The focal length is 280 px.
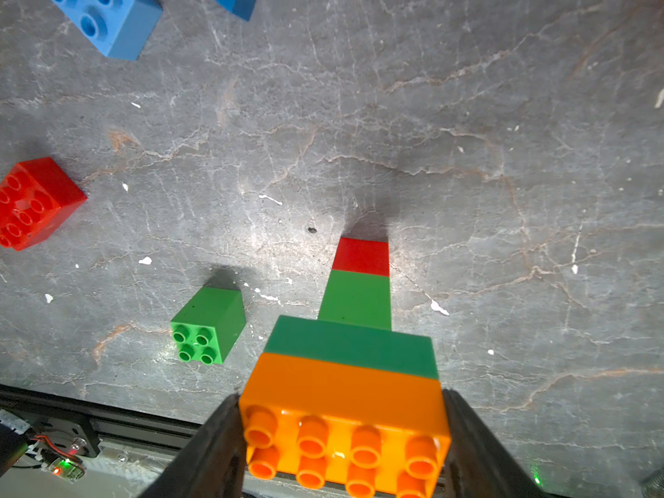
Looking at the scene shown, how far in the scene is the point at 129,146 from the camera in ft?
0.594

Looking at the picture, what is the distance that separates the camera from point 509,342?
0.199 metres

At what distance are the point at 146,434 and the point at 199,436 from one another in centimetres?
34.3

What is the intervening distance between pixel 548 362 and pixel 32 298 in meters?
0.432

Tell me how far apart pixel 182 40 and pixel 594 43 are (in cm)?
20.0

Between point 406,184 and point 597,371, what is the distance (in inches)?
7.73

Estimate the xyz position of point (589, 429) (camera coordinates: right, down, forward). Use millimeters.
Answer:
(215, 140, 223)

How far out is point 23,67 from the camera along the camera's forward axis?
0.170 meters

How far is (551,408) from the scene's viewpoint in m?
0.220

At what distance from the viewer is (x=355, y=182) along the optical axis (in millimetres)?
167

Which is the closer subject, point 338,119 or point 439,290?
point 338,119

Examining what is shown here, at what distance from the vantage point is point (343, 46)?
139 mm

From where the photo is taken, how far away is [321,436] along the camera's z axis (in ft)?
0.267

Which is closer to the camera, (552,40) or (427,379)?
(427,379)

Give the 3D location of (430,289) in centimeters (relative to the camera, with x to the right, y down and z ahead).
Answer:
(6.8, 2.6, 19.1)

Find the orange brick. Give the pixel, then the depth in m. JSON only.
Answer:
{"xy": [343, 388], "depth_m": 0.089}

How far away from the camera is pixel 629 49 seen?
0.120 meters
